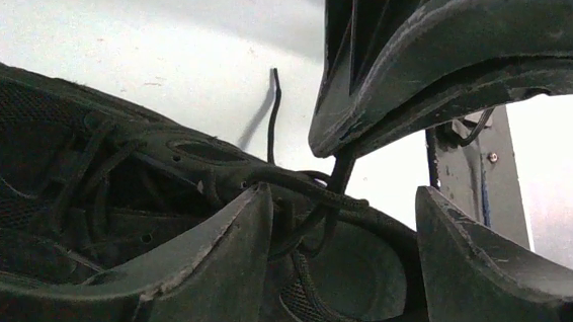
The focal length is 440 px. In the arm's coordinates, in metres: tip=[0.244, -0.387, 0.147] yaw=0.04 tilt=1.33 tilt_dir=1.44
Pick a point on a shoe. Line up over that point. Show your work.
Shoe: at (64, 175)
Spot straight below the gripper: (339, 193)
Offset right in the image ~ -0.081 m
Offset up in the image ~ 0.009 m
Image right, in the arm's axes = (cos(yaw), sin(yaw)) = (cos(0.04), sin(0.04)) = (0.999, 0.040)
Image up, in the arm's axes = (-sin(yaw), cos(yaw)) = (-0.040, 0.999)
Move = offset right * image right + offset up * image up = -0.081 * (0.999, 0.040) + 0.009 * (-0.040, 0.999) = (-0.081, 0.006) m
New position = tip + move = (0.244, -0.387) + (-0.081, 0.006) = (0.163, -0.381) m
Length of the move = sqrt((-0.081)**2 + 0.006**2) = 0.081 m
Lined up to begin with (within 0.02 m)? 0.081 >= 0.02, so no
